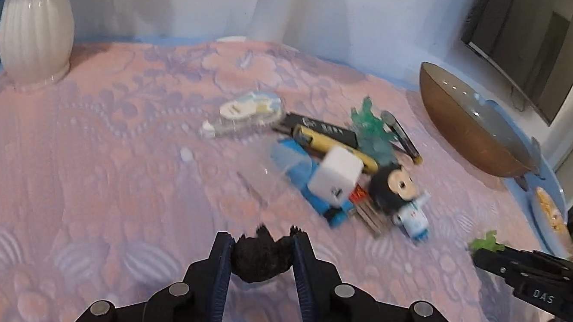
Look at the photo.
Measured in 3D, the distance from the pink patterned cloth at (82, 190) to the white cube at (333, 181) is 16.1 cm.
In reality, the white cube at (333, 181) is 2.6 cm wide.
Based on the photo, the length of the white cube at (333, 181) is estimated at 3.7 cm.
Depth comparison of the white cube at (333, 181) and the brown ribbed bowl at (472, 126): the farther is the brown ribbed bowl.
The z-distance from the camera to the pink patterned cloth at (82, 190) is 14.2 cm.
